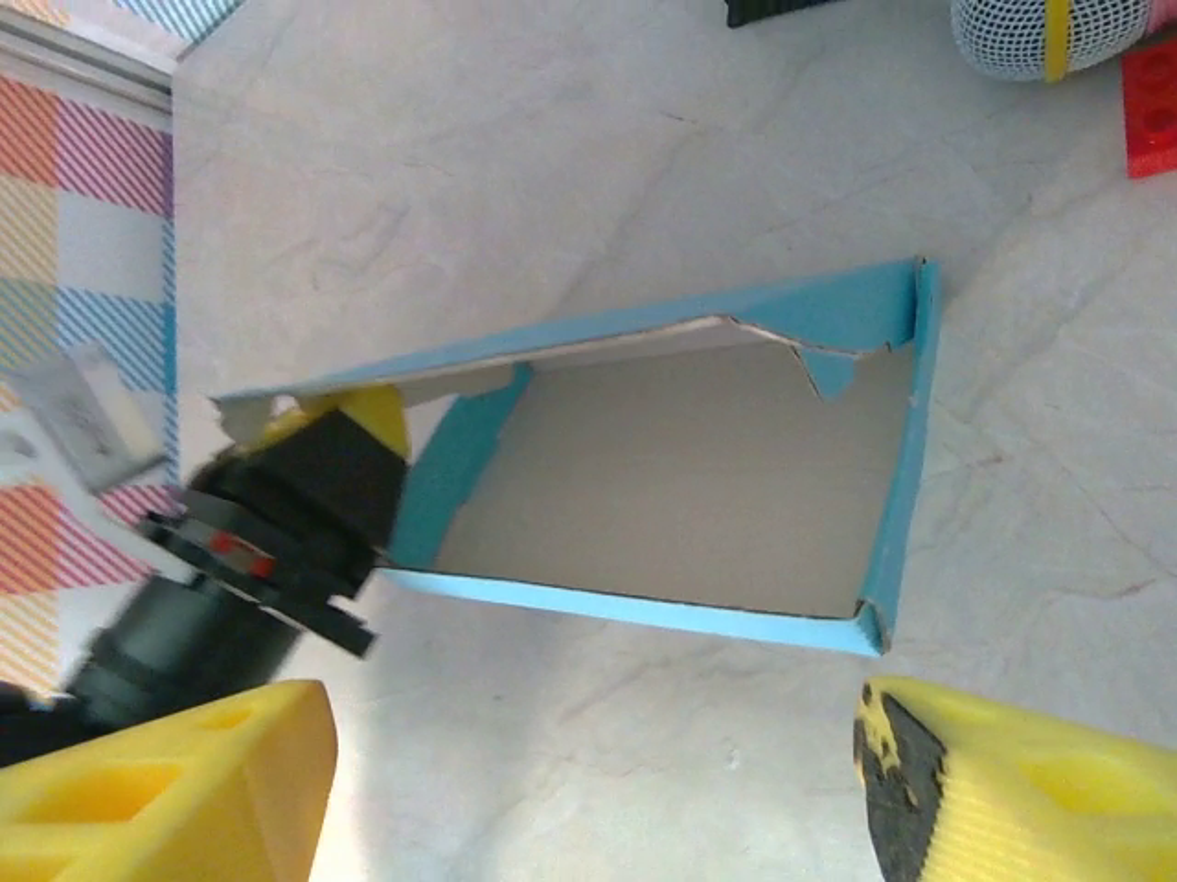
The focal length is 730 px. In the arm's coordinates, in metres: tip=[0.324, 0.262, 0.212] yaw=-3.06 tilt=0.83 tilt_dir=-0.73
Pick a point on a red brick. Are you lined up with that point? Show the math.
Red brick: at (1148, 101)
Spot straight below the gripper: (851, 619)
Error right in the picture ≈ 0.070 m
Error up in the picture ≈ 0.144 m
Picture right, in the arm's axes = (cos(yaw), sin(yaw)) = (cos(-3.06), sin(-3.06)) = (-0.997, -0.082)
Picture up, in the arm's axes = (-sin(yaw), cos(yaw)) = (0.082, -0.997)
Move = error right * picture right + error up * picture up = 0.070 * (-0.997, -0.082) + 0.144 * (0.082, -0.997) = (-0.058, -0.149) m
New position = tip + move = (0.324, 0.262) + (-0.058, -0.149) = (0.266, 0.113) m
Distance to move = sqrt((-0.058)^2 + (-0.149)^2) = 0.160 m
Lined up (within 0.02 m)? 0.160 >= 0.02, so no
